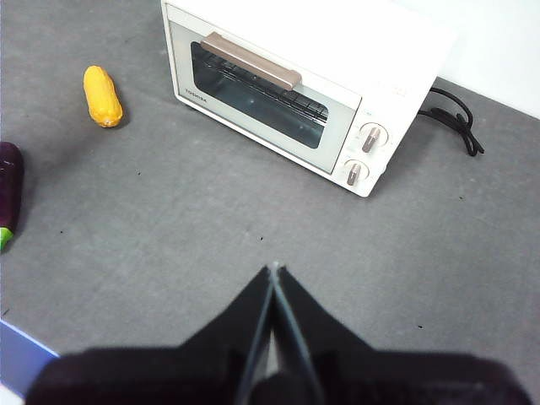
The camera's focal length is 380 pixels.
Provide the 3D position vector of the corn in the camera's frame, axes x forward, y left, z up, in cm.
(61.6, 28.1, 17.0)

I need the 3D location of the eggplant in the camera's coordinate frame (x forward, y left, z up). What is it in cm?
(51.7, 36.1, 1.5)

